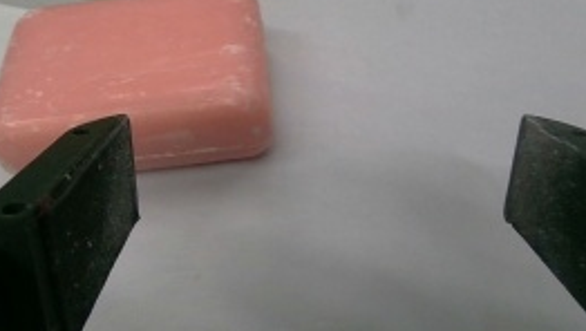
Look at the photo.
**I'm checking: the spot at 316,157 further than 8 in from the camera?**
No

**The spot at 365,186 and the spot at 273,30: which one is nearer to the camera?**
spot at 365,186

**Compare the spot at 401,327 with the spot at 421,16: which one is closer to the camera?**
spot at 401,327

